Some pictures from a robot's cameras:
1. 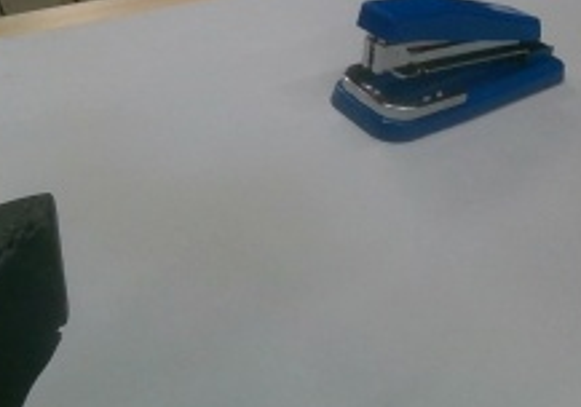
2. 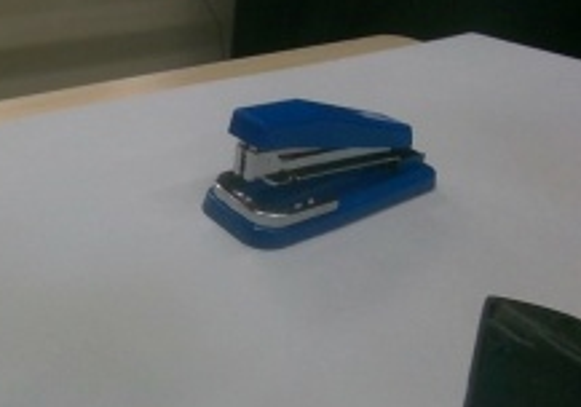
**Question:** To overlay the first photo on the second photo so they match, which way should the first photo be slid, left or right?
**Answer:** left

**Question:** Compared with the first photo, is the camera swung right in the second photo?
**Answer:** yes

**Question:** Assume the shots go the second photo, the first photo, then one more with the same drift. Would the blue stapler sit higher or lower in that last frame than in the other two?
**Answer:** higher

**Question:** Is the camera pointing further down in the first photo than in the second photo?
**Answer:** yes

